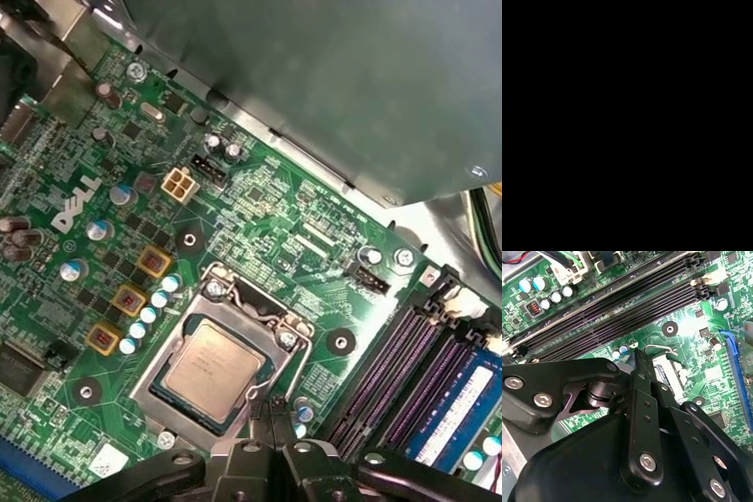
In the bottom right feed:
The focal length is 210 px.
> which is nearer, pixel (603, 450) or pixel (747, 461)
Pixel (603, 450).
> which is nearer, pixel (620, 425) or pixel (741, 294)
Pixel (620, 425).
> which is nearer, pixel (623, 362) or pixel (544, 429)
Pixel (544, 429).
